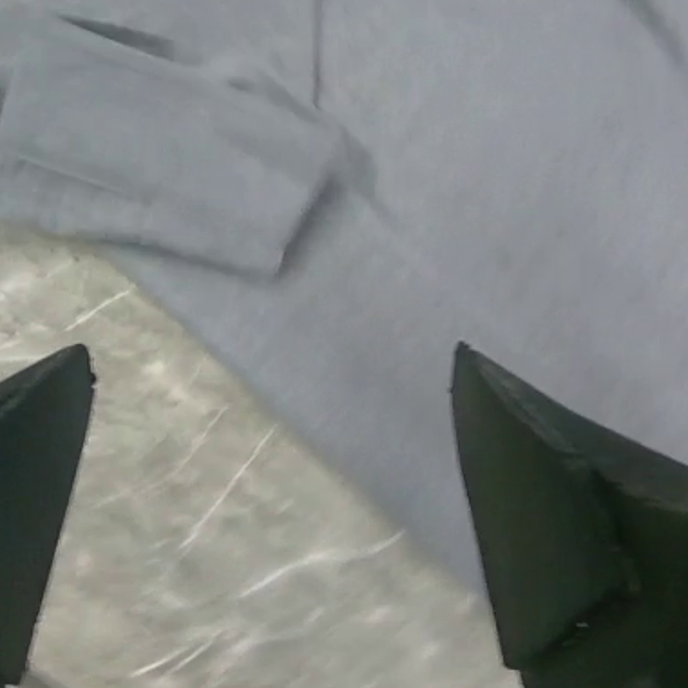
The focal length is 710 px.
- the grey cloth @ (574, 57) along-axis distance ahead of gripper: 8.0in
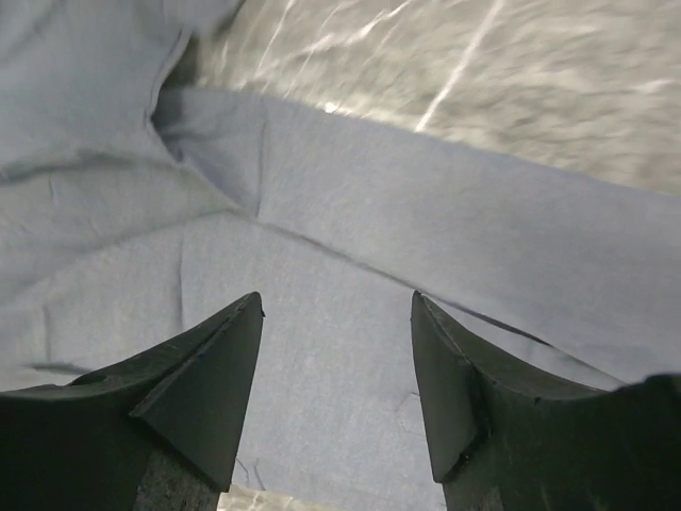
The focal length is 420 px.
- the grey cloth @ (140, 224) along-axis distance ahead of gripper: 4.6in
